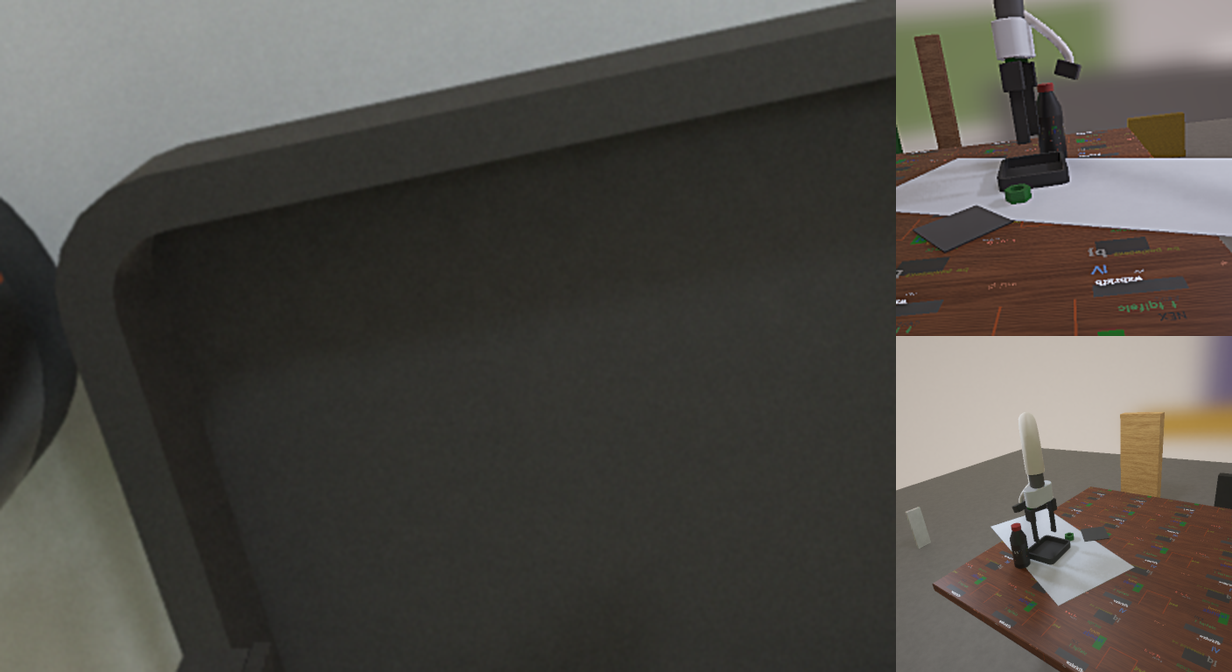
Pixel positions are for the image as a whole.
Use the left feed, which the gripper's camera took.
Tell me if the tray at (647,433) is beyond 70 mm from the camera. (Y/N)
Y
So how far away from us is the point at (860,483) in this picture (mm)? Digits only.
161
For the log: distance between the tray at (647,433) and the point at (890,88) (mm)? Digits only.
54
